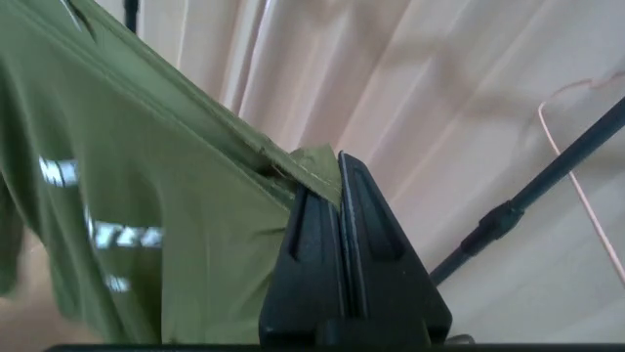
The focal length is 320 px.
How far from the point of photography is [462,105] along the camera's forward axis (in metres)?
0.597

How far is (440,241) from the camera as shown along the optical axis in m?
0.792

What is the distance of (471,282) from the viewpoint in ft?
2.714

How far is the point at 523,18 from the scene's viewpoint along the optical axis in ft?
1.652

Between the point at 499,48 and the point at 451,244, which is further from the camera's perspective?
the point at 451,244

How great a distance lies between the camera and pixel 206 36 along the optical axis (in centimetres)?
73.1

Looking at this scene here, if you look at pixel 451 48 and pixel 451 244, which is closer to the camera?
pixel 451 48

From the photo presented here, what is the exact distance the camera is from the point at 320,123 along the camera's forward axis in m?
0.737

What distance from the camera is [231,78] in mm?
804

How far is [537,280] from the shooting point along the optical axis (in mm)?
749

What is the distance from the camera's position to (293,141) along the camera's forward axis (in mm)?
816

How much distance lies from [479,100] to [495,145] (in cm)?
10.2

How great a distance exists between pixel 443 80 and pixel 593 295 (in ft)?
1.979

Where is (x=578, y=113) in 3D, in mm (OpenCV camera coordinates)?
(457, -105, 544)

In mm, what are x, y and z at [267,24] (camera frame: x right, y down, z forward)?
(-94, -316, 670)

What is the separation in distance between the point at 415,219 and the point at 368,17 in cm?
47.3

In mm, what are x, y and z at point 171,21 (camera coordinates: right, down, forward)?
(-358, -393, 807)

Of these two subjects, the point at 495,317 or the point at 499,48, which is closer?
the point at 499,48

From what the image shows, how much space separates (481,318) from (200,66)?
100.1 centimetres

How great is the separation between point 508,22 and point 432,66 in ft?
0.447

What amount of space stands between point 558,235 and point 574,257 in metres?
0.070
